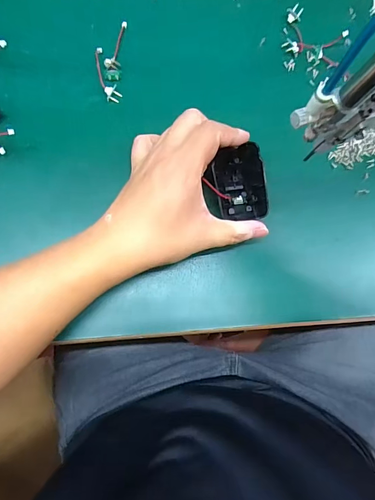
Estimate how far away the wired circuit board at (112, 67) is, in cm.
35.3
